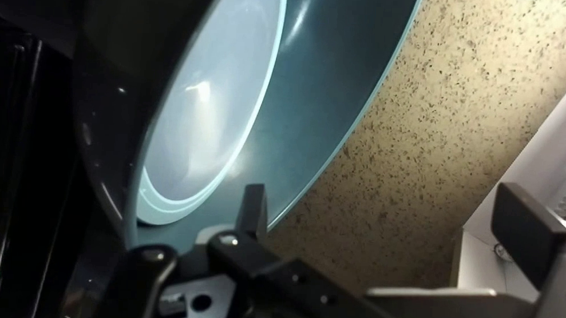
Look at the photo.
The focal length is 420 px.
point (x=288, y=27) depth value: 38 centimetres
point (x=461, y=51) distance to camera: 44 centimetres
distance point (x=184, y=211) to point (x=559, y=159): 38 centimetres
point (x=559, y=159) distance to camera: 43 centimetres
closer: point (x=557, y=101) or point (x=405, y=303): Point (x=405, y=303)
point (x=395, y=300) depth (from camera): 9 centimetres
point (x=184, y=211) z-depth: 32 centimetres
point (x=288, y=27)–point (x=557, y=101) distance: 29 centimetres
